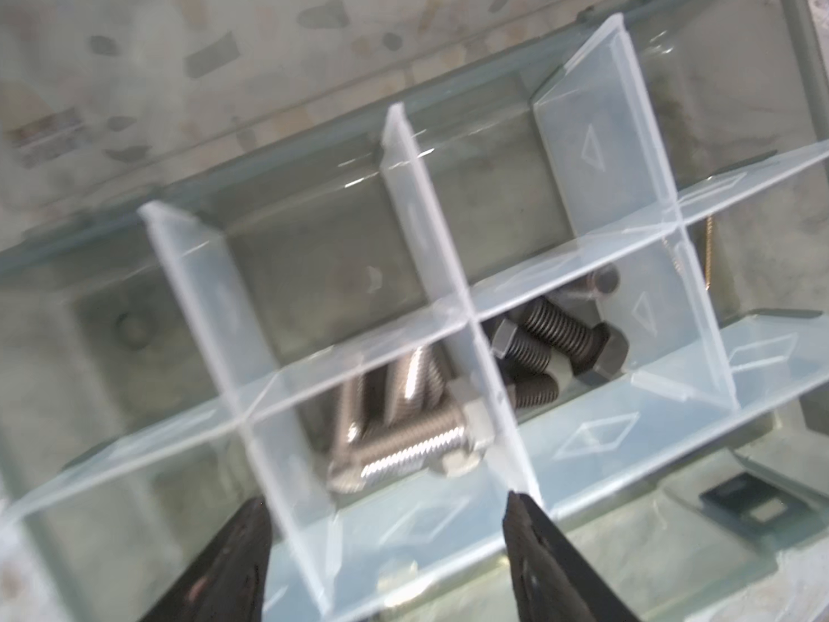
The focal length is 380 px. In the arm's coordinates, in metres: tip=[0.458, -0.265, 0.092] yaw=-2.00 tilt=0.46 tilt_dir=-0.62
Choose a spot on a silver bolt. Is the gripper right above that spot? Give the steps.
Silver bolt: pixel (391, 452)
Where the gripper would land: (376, 462)
Offset right in the picture ~ 0.005 m
Offset up in the picture ~ 0.002 m
Picture right, in the arm's axes = (cos(yaw), sin(yaw)) = (cos(-2.00), sin(-2.00)) = (-0.416, -0.909)
Picture up, in the arm's axes = (-sin(yaw), cos(yaw)) = (0.909, -0.416)
Move = offset right * picture right + offset up * picture up = 0.005 * (-0.416, -0.909) + 0.002 * (0.909, -0.416) = (0.000, -0.005) m
Goal = tip + move = (0.458, -0.265) + (0.000, -0.005) = (0.458, -0.270) m
Distance to move = sqrt(0.000**2 + (-0.005)**2) = 0.005 m
Lined up (within 0.02 m)? 0.005 < 0.02, so yes
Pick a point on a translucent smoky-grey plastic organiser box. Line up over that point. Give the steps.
Translucent smoky-grey plastic organiser box: pixel (358, 555)
Where the gripper would land: (376, 462)
Offset right in the picture ~ -0.006 m
Offset up in the picture ~ -0.033 m
Picture right, in the arm's axes = (cos(yaw), sin(yaw)) = (cos(-2.00), sin(-2.00)) = (-0.416, -0.909)
Picture up, in the arm's axes = (-sin(yaw), cos(yaw)) = (0.909, -0.416)
Move = offset right * picture right + offset up * picture up = -0.006 * (-0.416, -0.909) + (-0.033) * (0.909, -0.416) = (-0.028, 0.019) m
Goal = tip + move = (0.458, -0.265) + (-0.028, 0.019) = (0.430, -0.246) m
Distance to move = sqrt((-0.028)**2 + 0.019**2) = 0.034 m
Already lined up (within 0.02 m)? 0.034 >= 0.02, so no
